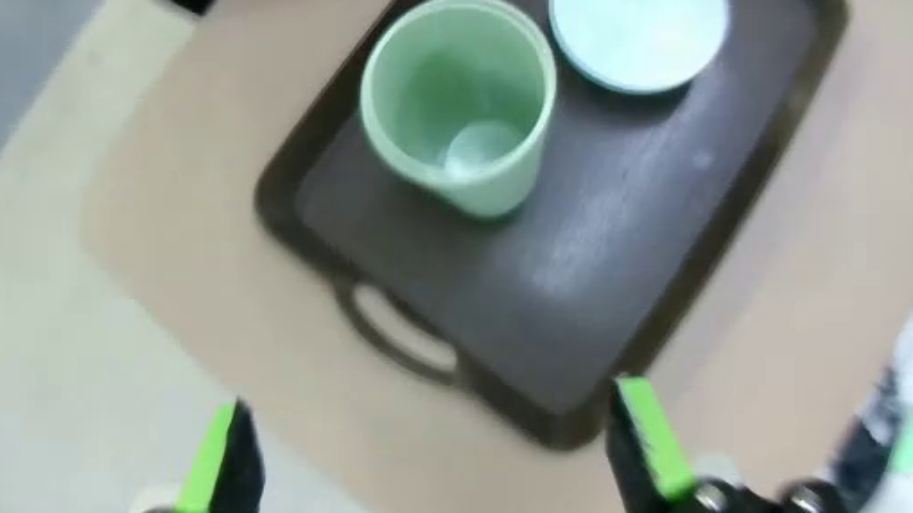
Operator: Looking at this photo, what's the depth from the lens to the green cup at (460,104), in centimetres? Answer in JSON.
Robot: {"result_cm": 40.5}
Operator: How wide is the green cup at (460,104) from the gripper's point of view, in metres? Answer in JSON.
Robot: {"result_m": 0.092}
